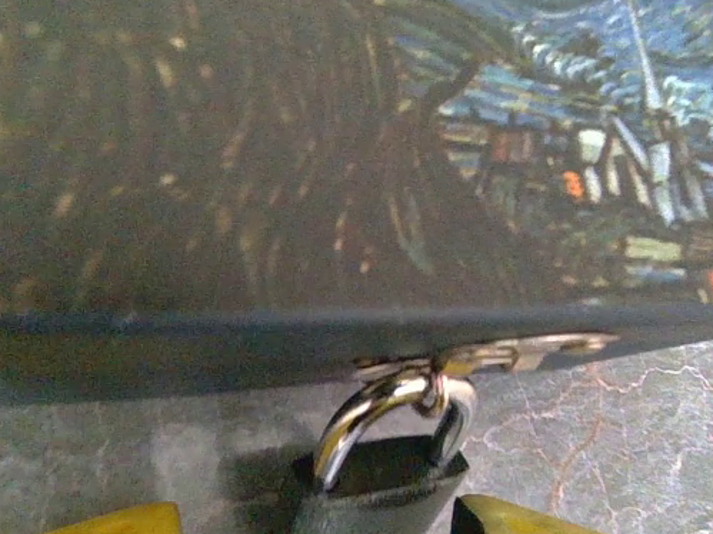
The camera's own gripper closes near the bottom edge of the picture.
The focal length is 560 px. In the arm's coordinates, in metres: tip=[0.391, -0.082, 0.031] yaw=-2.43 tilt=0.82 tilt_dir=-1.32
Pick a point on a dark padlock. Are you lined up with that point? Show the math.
Dark padlock: at (360, 504)
Where the gripper would land if lowered straight down: (314, 527)
Error right in the image ≈ 0.003 m
Error up in the image ≈ 0.004 m
Image right, in the arm's axes = (cos(yaw), sin(yaw)) = (cos(-2.43), sin(-2.43)) = (-0.757, -0.653)
Image up, in the arm's axes = (-sin(yaw), cos(yaw)) = (0.653, -0.757)
Move = error right * image right + error up * image up = 0.003 * (-0.757, -0.653) + 0.004 * (0.653, -0.757) = (0.000, -0.005) m
New position = tip + move = (0.391, -0.082) + (0.000, -0.005) = (0.391, -0.087) m
Length of the move = sqrt(0.000^2 + (-0.005)^2) = 0.005 m
Lined up (within 0.02 m)? 0.005 < 0.02, so yes
